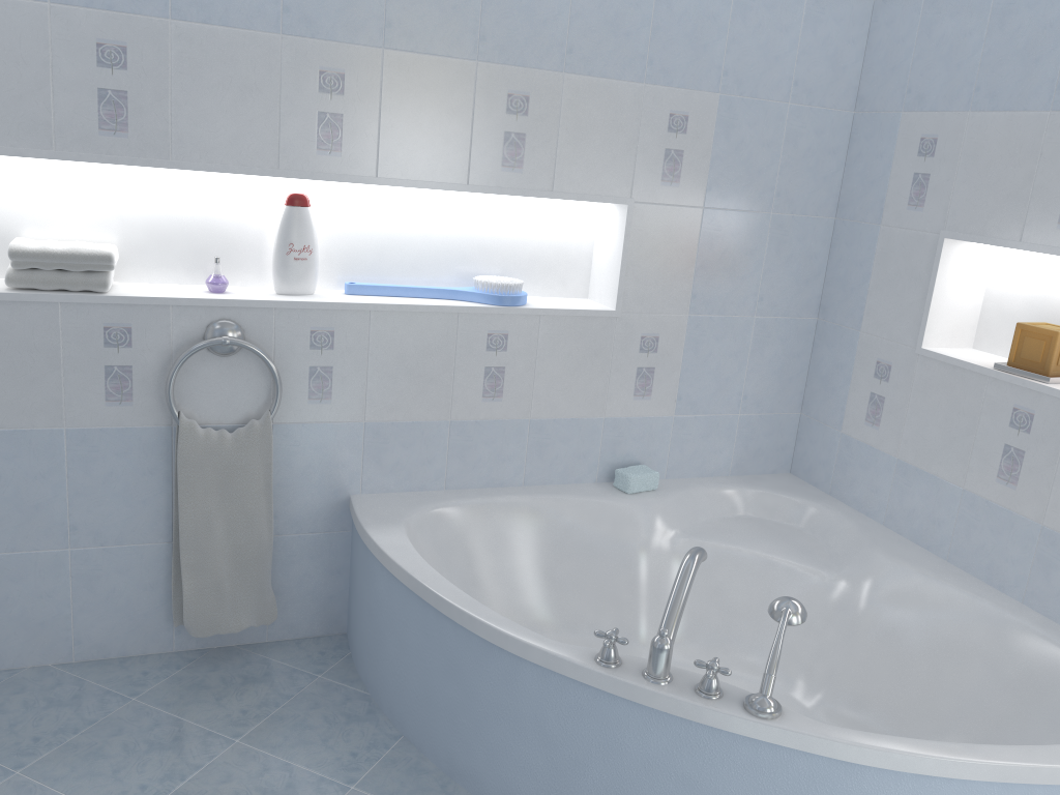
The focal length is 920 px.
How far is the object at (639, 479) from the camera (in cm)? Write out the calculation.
Endpoints: (613, 483), (659, 475)
Real size ≈ 14.9 cm
Size in the image = √((659 - 613)² + (483 - 475)²) = 47 px
Depth = focal length · real size / size in the image = 920 · 14.9 / 47 = 291.7 cm
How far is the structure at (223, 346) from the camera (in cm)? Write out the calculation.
Endpoints: (167, 383), (281, 383)
Real size ≈ 29.9 cm
Size in the image = 281 - 167 = 114 px
Depth = focal length · real size / size in the image = 920 · 29.9 / 114 = 241.3 cm
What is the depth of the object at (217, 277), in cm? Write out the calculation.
Endpoints: (220, 259), (208, 289)
Real size ≈ 8.7 cm
Size in the image = √((220 - 208)² + (289 - 259)²) = 32 px
Depth = focal length · real size / size in the image = 920 · 8.7 / 32 = 250.1 cm
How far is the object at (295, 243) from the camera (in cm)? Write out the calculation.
Endpoints: (296, 193), (295, 295)
Real size ≈ 28.0 cm
Size in the image = √((296 - 295)² + (295 - 193)²) = 102 px
Depth = focal length · real size / size in the image = 920 · 28.0 / 102 = 252.5 cm
